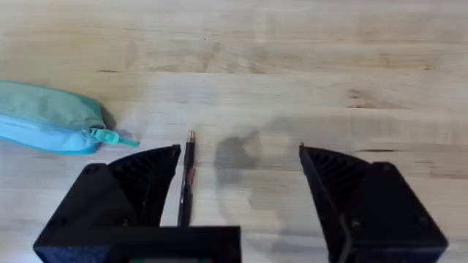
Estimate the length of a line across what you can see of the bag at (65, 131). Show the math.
Real size ~ 8.6 cm
Endpoints: (62, 153), (72, 92)
Size in the image = sqrt((72 - 62)**2 + (153 - 92)**2) = 62 px
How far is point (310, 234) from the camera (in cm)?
37.0
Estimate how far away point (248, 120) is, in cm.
38.5
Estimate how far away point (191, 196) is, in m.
0.38
